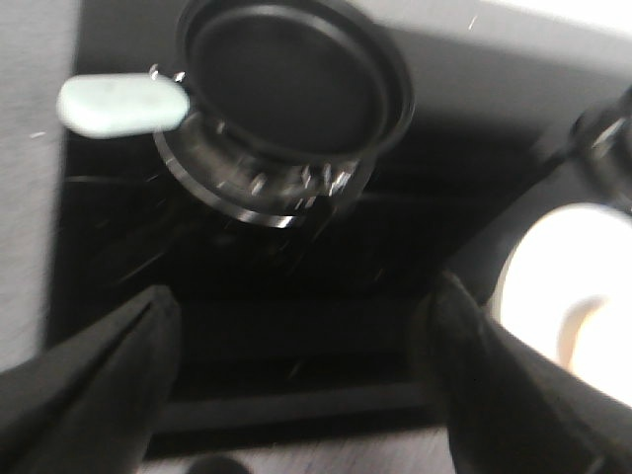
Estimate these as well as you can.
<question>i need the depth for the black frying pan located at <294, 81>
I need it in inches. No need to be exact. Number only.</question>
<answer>14</answer>
